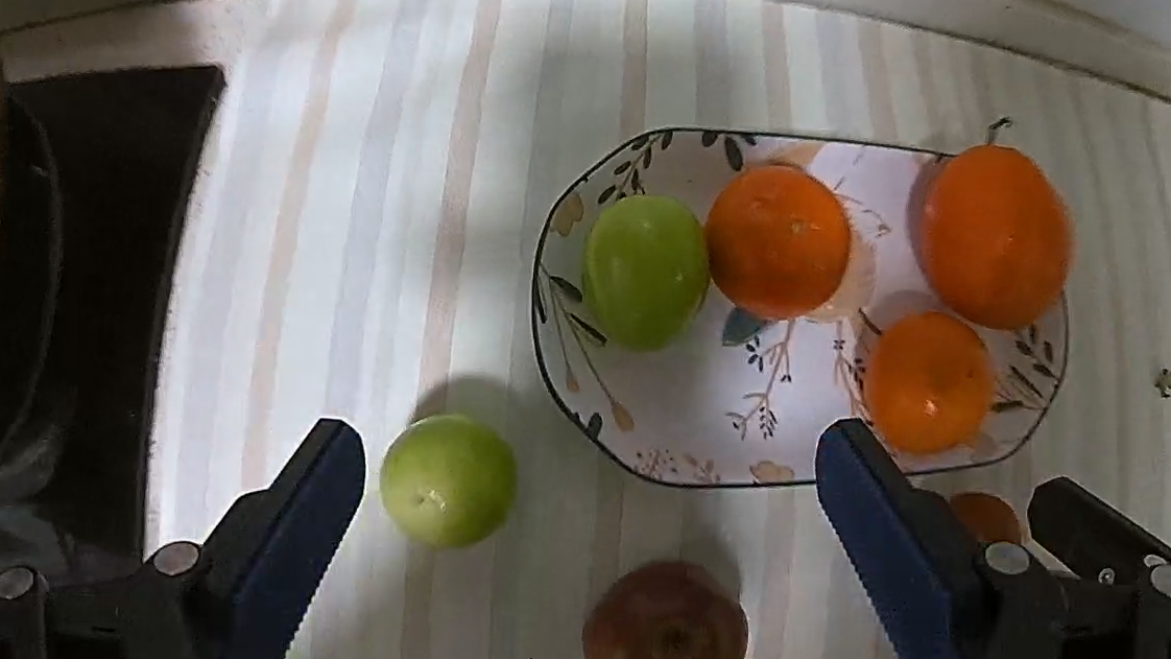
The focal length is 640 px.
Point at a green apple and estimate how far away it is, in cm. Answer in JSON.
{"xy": [646, 286], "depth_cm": 24.1}
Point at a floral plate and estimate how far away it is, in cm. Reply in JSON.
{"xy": [688, 459], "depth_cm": 25.6}
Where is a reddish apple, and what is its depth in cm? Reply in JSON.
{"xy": [667, 633], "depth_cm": 20.5}
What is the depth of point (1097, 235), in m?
0.32
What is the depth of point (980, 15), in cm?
33.0
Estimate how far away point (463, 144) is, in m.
0.31
